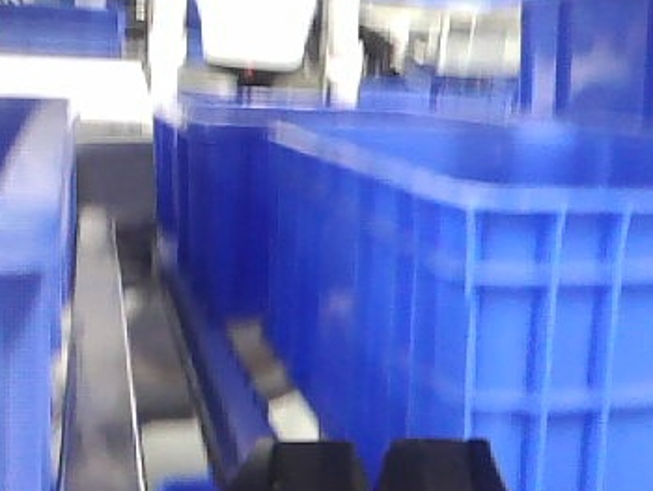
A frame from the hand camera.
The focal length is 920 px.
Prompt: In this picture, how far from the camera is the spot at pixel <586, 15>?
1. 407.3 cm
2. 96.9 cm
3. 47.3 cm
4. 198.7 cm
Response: 2.

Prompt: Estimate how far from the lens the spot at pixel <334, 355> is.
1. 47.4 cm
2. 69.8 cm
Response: 1.

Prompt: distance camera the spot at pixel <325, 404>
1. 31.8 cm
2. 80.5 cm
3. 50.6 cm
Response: 3.

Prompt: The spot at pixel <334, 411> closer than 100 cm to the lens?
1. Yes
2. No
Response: 1.

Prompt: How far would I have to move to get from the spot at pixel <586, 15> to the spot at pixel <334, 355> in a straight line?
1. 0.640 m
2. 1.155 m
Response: 1.

